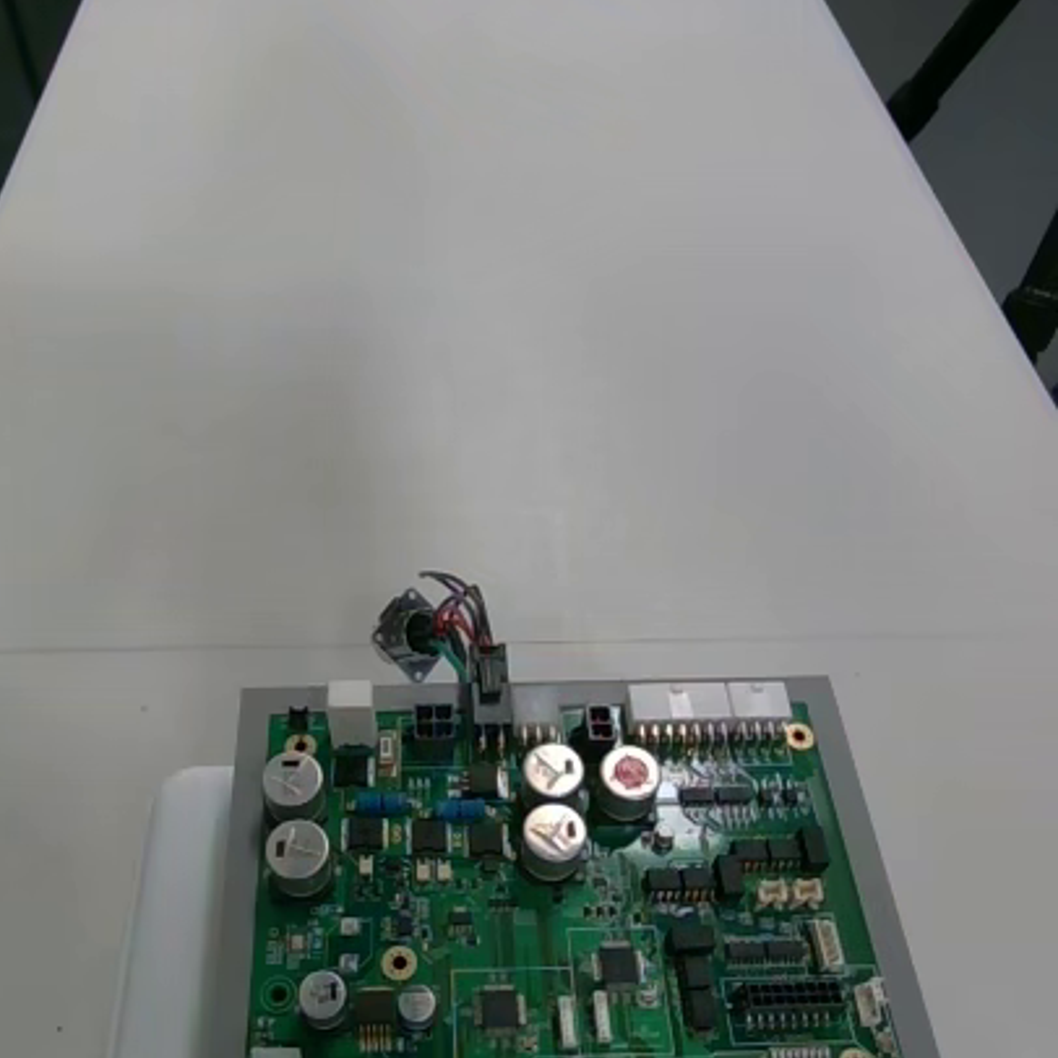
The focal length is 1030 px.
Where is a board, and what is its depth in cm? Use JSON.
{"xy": [616, 1020], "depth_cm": 27.2}
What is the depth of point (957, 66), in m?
1.107
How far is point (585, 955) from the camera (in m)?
0.282
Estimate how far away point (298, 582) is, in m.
0.542
